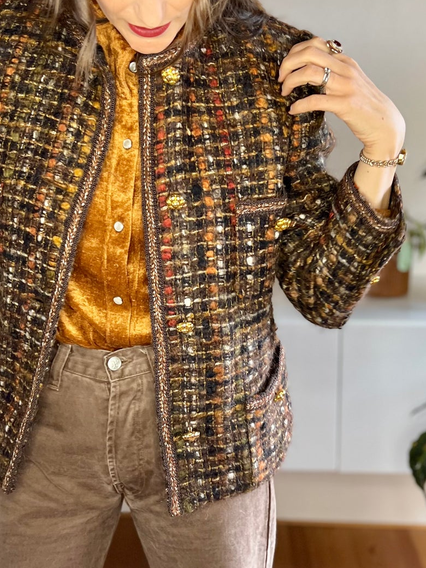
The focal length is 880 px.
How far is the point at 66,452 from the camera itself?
1.11 meters

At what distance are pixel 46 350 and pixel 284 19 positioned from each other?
5.02ft

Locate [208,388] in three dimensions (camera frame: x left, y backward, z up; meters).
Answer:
(0.01, -1.09, -0.13)

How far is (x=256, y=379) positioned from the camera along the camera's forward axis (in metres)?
1.14

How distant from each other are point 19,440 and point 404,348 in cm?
135

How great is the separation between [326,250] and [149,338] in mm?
246

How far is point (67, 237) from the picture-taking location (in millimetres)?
1043

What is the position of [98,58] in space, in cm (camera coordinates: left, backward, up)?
(14, -108, 28)

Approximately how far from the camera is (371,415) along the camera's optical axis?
7.54ft

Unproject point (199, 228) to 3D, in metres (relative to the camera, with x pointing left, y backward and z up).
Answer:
(0.02, -1.04, 0.07)

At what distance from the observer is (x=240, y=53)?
42.6 inches

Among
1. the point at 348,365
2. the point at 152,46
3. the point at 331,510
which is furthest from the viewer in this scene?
the point at 331,510

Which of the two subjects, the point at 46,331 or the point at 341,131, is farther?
the point at 341,131

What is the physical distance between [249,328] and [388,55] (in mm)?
1460

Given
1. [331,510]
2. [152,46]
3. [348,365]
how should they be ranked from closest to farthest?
[152,46], [348,365], [331,510]

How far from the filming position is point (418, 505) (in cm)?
264

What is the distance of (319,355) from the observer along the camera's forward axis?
2.27 meters

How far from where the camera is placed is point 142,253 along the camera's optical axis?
1072 mm

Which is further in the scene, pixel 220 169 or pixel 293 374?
pixel 293 374

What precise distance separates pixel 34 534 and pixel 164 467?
0.19 meters

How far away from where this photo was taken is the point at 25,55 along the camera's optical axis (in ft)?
3.48

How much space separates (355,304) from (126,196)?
0.32 metres

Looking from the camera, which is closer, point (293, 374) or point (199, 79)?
point (199, 79)
